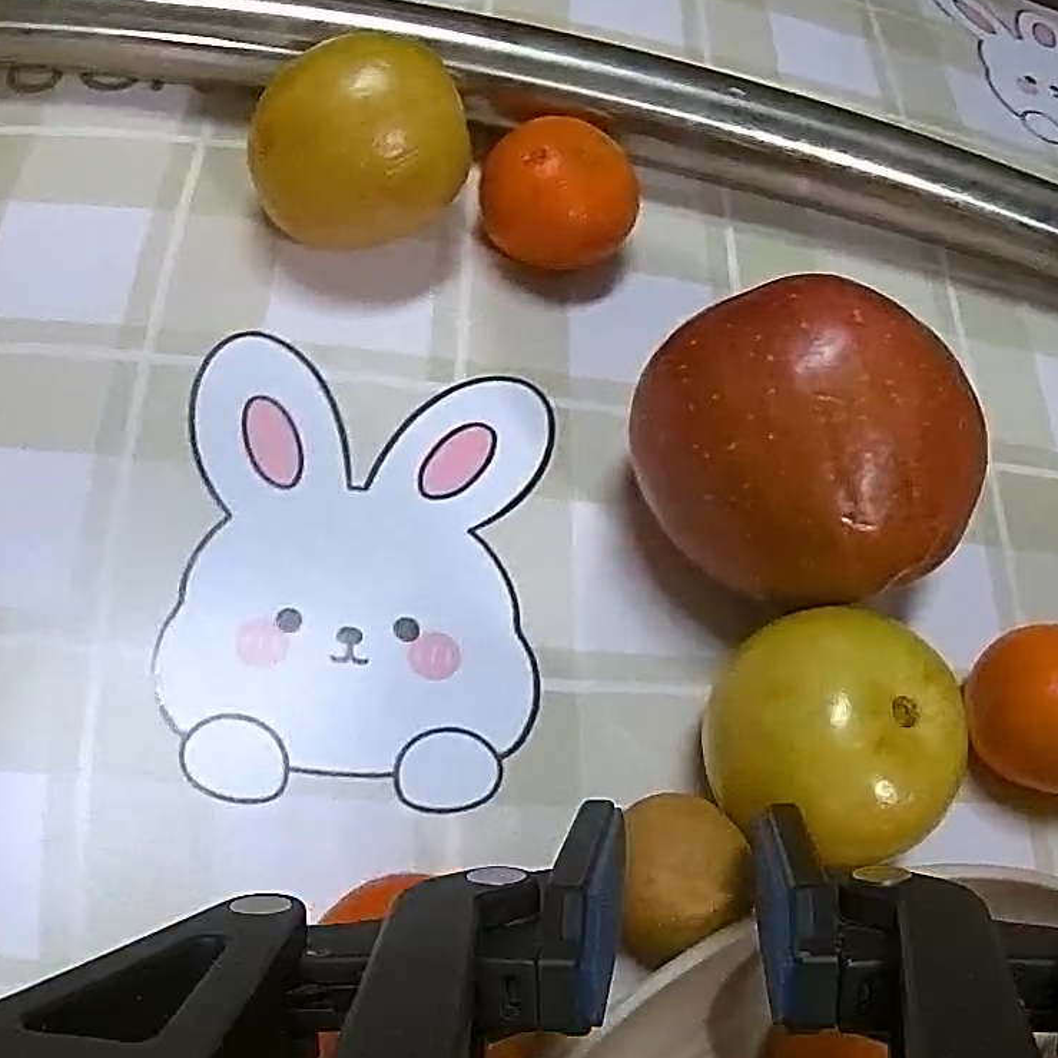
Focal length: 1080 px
Would the brown fruit at (x=812, y=450) survive a crop that discards the left half of the image?
(A) no
(B) yes
(B)
If I'm facing the camera, should I look to my left or right of the brown fruit at (x=812, y=450) to find the orange at (x=557, y=183)?
(A) right
(B) left
(A)
